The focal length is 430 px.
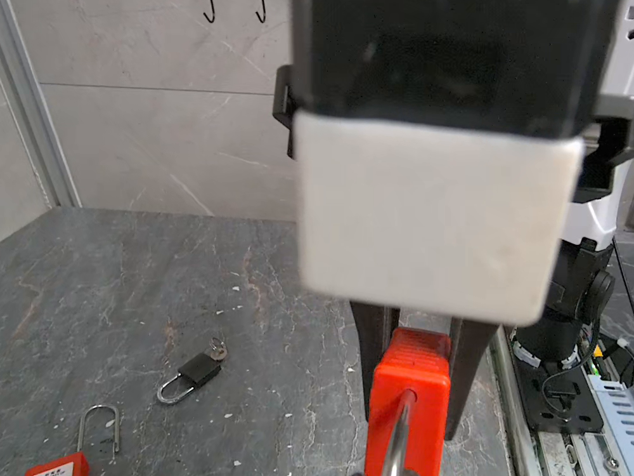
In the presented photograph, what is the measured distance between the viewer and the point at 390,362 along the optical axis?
114 millimetres

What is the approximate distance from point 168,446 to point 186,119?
0.520 m

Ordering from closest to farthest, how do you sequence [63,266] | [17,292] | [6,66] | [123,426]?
1. [123,426]
2. [17,292]
3. [63,266]
4. [6,66]

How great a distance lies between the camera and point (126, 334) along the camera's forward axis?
0.526 m

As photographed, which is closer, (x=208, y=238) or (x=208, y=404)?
(x=208, y=404)

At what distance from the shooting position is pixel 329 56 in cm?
4.2

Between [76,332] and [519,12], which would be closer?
[519,12]

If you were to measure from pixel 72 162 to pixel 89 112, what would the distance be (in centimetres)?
10.1

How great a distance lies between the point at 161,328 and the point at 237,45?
412mm

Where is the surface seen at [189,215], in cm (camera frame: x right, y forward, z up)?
(-20.7, 77.2, 3.3)

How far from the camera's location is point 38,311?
57.4cm

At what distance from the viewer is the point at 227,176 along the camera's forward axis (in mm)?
796

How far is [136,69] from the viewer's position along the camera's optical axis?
2.437 feet

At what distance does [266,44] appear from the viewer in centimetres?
68.5

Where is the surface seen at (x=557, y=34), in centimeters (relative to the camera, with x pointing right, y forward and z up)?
(2.1, 3.5, 1.6)

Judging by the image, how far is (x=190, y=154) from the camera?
793 millimetres

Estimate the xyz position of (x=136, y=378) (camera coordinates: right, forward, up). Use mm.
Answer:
(-180, 466, -136)

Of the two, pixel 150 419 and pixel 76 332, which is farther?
pixel 76 332

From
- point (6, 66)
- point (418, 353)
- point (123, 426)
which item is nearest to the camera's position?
point (418, 353)

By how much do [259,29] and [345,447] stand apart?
565 mm

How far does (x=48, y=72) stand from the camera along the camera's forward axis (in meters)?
0.771

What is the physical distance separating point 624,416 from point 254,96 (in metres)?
0.649
